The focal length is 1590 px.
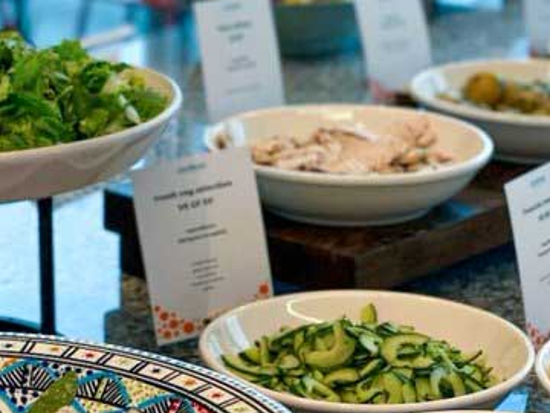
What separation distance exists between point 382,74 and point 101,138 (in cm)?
111

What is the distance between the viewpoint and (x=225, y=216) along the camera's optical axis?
1.58 metres

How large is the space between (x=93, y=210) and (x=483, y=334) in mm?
714

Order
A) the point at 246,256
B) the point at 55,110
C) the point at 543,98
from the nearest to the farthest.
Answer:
the point at 55,110
the point at 246,256
the point at 543,98

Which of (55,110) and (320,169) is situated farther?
(320,169)

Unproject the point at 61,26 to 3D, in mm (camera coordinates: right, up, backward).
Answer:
(-925, 778, -6948)

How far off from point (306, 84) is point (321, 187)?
1014 mm

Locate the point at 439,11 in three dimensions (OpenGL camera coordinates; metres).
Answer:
(0.33, 0.39, -3.26)

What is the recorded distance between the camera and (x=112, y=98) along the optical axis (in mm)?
1398

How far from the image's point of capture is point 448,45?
293 cm

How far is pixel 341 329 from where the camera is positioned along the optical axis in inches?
54.4

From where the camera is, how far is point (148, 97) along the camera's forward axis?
4.84 ft

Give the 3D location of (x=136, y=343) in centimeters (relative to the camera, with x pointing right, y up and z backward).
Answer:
(-14, -14, -160)

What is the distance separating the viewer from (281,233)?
1670 mm

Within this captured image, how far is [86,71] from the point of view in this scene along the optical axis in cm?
142

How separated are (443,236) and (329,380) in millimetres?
400

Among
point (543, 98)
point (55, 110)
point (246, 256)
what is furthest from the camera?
point (543, 98)

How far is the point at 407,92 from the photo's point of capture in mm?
2343

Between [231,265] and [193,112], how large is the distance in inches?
34.3

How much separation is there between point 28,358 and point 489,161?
3.13 ft

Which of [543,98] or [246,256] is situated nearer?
[246,256]

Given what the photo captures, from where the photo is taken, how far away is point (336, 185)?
164 cm

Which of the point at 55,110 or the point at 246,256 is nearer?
the point at 55,110
